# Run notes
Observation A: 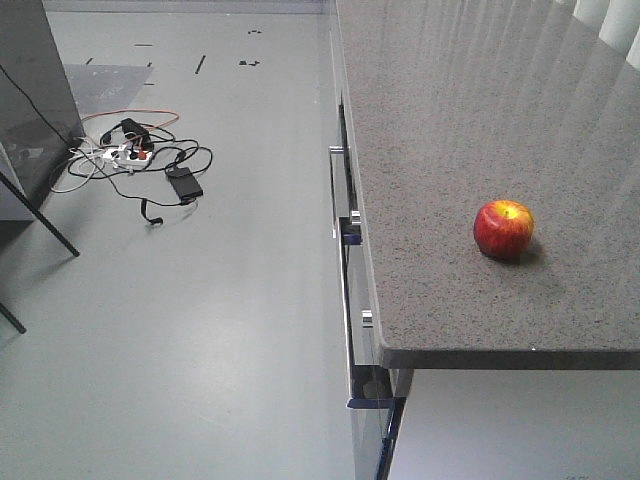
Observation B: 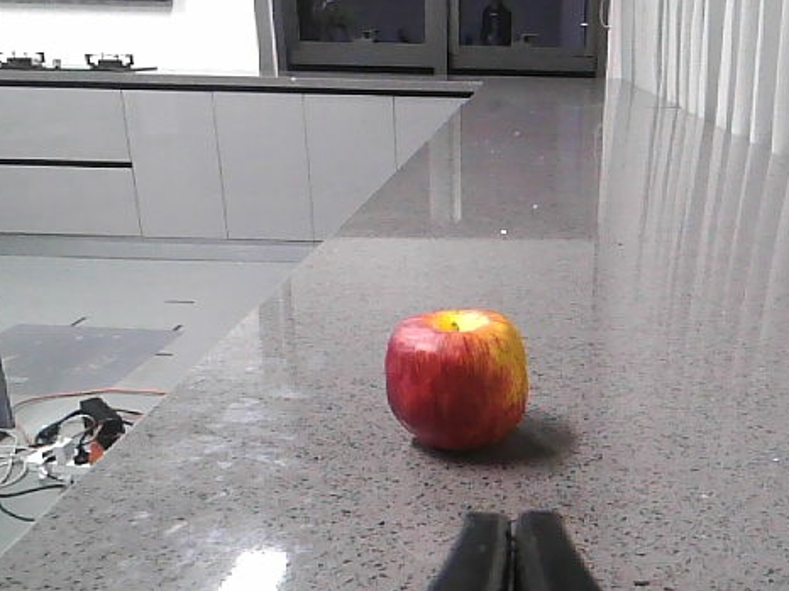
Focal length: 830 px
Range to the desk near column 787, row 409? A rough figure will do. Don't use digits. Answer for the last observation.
forty-eight centimetres

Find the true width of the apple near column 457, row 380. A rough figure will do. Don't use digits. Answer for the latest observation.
seven centimetres

